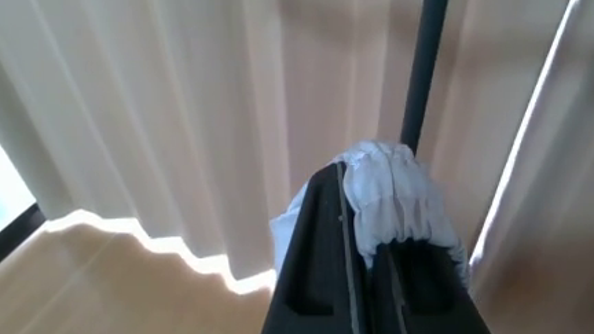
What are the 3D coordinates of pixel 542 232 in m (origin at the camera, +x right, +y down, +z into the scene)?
(0.395, 0.105, 0.687)

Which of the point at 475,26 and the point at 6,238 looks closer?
the point at 475,26

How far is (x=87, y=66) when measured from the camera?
92.2cm

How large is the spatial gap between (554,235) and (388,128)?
0.323m

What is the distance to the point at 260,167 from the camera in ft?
2.871

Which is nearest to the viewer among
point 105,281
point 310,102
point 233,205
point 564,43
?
point 564,43

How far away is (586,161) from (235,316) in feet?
3.247

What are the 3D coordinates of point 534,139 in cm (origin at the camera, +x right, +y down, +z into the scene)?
(32.1, -3.8, 58.7)

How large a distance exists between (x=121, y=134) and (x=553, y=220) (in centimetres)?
89.2

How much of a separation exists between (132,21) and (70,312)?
0.980 meters

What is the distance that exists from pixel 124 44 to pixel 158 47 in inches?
3.14

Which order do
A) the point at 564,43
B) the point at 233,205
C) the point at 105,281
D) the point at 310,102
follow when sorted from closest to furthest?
the point at 564,43, the point at 310,102, the point at 233,205, the point at 105,281

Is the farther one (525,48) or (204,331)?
(204,331)

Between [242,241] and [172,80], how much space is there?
0.462 meters

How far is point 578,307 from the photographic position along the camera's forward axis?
2.491 feet

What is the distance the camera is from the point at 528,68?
20.82 inches

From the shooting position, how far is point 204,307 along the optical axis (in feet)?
4.253

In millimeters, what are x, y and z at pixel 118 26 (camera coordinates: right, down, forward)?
(-305, -241, 802)

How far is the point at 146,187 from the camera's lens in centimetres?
119.0

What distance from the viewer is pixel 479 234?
2.410 ft

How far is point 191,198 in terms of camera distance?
1079 mm

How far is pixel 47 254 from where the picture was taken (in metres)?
1.510

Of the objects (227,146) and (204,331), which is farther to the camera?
(204,331)
